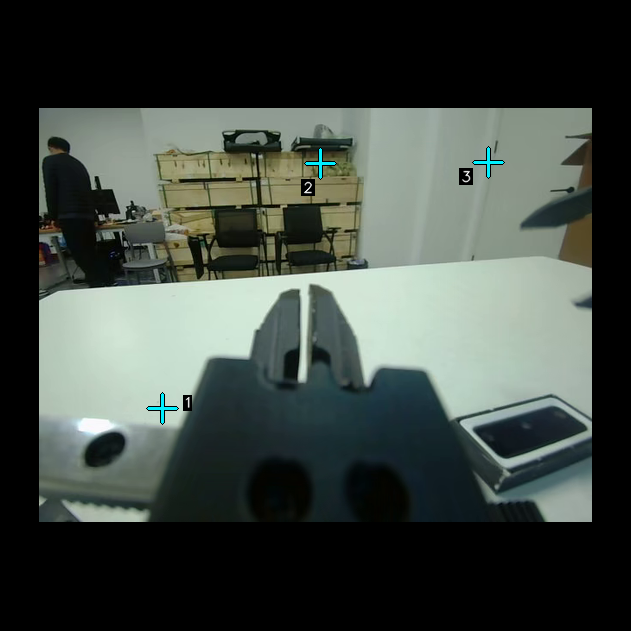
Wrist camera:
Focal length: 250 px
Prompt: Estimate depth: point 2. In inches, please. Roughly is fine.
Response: about 120 in

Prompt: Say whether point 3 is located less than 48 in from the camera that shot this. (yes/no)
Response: no

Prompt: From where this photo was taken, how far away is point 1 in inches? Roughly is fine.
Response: about 10 in

